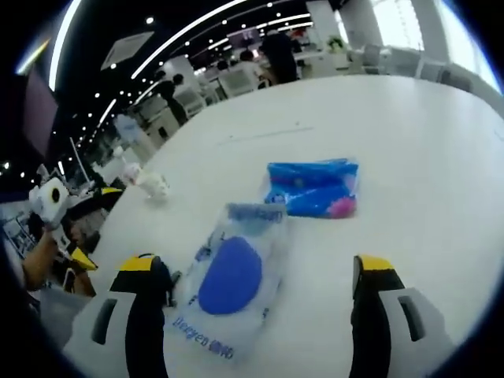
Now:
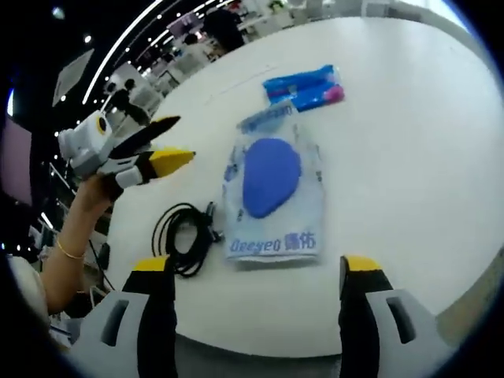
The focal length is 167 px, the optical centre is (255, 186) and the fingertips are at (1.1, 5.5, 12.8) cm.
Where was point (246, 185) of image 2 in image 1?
[207, 277]
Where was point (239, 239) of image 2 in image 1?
[184, 318]
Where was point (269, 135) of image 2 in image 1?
[248, 238]
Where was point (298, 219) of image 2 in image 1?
[230, 333]
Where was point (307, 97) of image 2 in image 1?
[310, 201]
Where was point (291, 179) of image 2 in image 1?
[243, 298]
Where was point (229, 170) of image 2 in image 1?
[202, 251]
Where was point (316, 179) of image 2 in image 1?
[261, 313]
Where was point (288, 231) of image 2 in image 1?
[217, 338]
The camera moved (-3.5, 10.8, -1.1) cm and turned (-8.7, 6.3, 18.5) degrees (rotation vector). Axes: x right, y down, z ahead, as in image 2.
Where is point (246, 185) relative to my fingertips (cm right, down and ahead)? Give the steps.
Match in image 1: (207, 277)
Lens distortion: too large to triangulate
Depth: about 20.7 cm
Right of the camera = (x - centre x) * depth / focal length = (246 - 255) * 20.7 / 167 = -1.1 cm
Down from the camera = (y - centre y) * depth / focal length = (185 - 186) * 20.7 / 167 = -0.1 cm
From the fingertips = (right, down, depth) - fingertips = (-1.1, -0.1, 20.7) - (1.1, 5.5, 12.8) = (-2.2, -5.6, 7.9) cm
Would the fingertips close on that exact spot? no
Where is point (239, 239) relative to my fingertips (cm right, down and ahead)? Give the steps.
Match in image 1: (184, 318)
Lens distortion: too large to triangulate
Depth: about 17.5 cm
Right of the camera: about -1.7 cm
Down from the camera: about 5.8 cm
From the fingertips = (right, down, depth) - fingertips = (-1.7, 5.8, 17.5) - (1.1, 5.5, 12.8) = (-2.8, 0.3, 4.7) cm
Would the fingertips close on that exact spot? no
